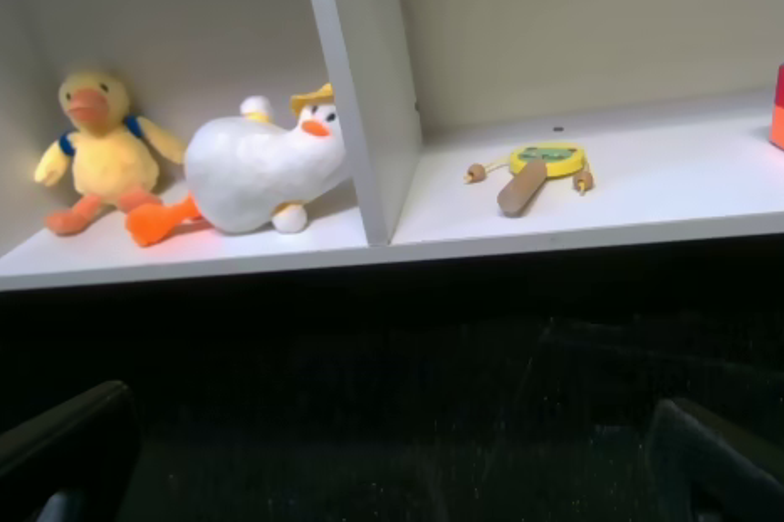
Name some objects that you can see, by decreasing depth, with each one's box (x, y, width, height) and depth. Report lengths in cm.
1. yellow plush duck: [34, 72, 151, 163], 44.2 cm
2. yellow rattle drum: [465, 143, 129, 74], 35.3 cm
3. white plush duck: [126, 84, 220, 163], 34.1 cm

